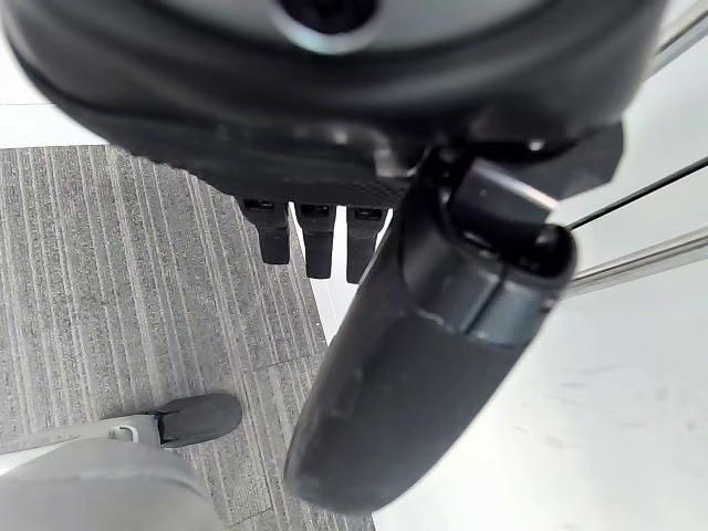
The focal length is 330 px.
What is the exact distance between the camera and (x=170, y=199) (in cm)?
60.3

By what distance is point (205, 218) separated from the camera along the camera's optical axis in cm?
61.7

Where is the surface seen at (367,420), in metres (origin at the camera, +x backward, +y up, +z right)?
(-0.068, -0.029, 0.000)

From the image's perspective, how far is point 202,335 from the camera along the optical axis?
22.50 inches

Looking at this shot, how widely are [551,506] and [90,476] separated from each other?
11.32 inches

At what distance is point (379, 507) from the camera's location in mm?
86

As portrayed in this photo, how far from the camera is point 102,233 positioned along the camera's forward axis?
21.79 inches

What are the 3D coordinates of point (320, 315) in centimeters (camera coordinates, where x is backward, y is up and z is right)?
(-65.2, -7.3, -9.7)

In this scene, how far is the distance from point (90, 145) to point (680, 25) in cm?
76.8

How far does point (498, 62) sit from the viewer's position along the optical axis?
0.042 metres

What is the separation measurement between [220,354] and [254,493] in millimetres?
232

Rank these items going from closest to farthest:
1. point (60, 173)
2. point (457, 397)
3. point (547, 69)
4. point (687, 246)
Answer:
point (547, 69)
point (457, 397)
point (687, 246)
point (60, 173)

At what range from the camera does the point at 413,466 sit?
75 millimetres

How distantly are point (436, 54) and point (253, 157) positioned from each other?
3.6 centimetres

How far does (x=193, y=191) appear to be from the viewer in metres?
0.620

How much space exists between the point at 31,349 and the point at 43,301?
0.072 metres

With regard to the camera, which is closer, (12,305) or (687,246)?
(687,246)

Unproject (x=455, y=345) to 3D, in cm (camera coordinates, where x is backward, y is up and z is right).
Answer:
(-5.8, -1.2, 1.5)

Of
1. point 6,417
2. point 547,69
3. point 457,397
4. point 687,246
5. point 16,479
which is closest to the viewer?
point 547,69

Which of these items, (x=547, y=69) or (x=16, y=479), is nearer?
(x=547, y=69)

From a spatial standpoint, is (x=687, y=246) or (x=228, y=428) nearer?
(x=687, y=246)

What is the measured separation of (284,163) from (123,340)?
2.007 ft

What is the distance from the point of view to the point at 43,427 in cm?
47.7
